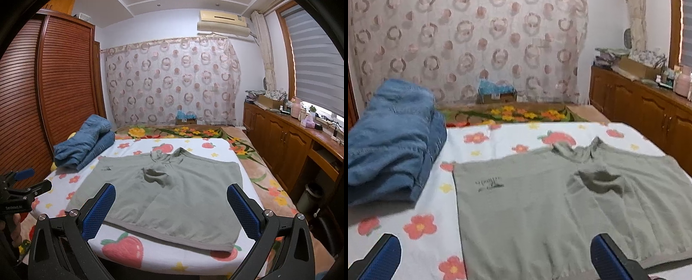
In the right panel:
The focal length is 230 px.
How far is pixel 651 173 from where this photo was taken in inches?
14.49

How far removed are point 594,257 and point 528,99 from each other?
2124 millimetres

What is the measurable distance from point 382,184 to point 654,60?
6.934ft

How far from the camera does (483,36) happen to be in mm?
1867

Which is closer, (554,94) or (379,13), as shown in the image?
(379,13)

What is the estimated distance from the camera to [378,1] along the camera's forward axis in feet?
4.785

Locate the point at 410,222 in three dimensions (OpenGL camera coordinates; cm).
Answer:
(-13.3, -9.9, -24.2)

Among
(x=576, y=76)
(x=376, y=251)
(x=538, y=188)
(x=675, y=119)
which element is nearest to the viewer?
(x=376, y=251)

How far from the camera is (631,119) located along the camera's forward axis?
1.711m

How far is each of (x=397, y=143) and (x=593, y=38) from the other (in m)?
2.246

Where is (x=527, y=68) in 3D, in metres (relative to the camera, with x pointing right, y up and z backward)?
(0.078, 0.665, -2.063)

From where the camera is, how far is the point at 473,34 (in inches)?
72.27

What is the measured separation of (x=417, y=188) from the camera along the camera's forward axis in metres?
0.280

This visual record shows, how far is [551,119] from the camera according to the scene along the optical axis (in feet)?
4.434

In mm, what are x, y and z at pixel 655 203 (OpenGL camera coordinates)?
(206, -86, -287)

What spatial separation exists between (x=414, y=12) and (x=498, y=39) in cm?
79.3

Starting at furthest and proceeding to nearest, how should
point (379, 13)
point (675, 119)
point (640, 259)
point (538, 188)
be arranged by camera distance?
1. point (379, 13)
2. point (675, 119)
3. point (538, 188)
4. point (640, 259)

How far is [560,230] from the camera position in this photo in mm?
239

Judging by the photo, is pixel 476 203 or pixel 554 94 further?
pixel 554 94

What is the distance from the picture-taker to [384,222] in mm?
234

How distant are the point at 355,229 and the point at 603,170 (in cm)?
34.9

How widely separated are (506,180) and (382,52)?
200.6 centimetres

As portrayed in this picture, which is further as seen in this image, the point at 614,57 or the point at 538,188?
the point at 614,57
